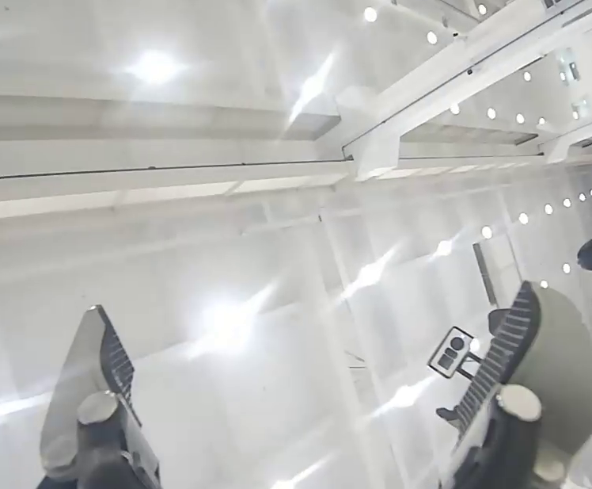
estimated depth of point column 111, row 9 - 3.996 metres
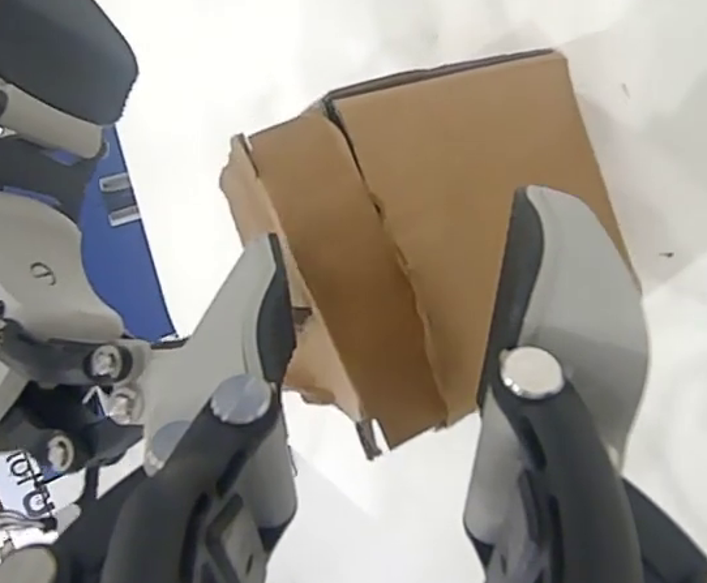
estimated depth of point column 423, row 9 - 0.215 metres
